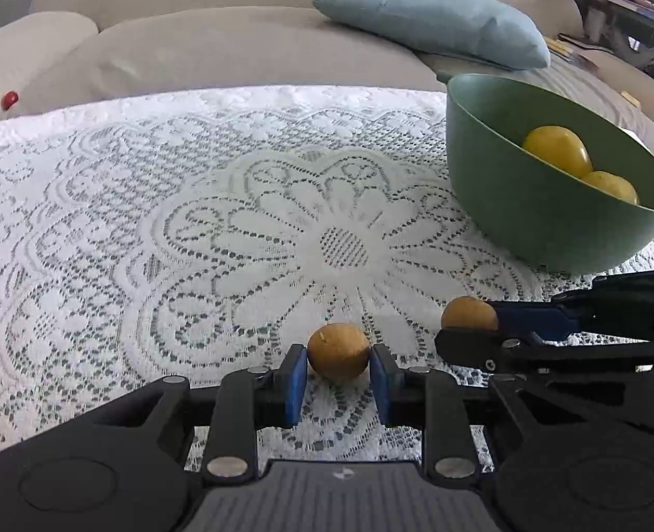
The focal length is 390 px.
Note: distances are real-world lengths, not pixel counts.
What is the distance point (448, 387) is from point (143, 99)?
43.3 centimetres

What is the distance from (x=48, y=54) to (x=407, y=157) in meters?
0.777

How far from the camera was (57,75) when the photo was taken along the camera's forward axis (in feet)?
1.528

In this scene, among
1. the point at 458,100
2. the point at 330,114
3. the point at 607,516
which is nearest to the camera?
the point at 607,516

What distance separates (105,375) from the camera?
6.23 inches

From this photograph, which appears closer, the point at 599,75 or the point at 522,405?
the point at 522,405

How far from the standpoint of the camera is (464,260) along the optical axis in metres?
0.237

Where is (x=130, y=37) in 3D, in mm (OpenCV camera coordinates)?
(-381, -432, 576)

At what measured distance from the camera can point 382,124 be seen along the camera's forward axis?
1.198ft

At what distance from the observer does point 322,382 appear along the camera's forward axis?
0.170 m

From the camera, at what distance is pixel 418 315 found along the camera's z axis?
0.661ft

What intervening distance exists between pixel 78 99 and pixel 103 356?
42.4cm

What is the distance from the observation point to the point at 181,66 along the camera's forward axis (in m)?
0.463

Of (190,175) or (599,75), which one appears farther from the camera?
(599,75)

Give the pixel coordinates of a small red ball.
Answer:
(9,99)

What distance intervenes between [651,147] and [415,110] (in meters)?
0.752

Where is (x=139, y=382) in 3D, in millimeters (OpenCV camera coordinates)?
(-87, 54, 159)

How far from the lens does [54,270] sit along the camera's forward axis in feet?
0.645

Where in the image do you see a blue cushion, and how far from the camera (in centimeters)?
[433,20], 57.6 centimeters

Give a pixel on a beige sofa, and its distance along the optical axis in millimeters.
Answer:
[216,34], 560 millimeters
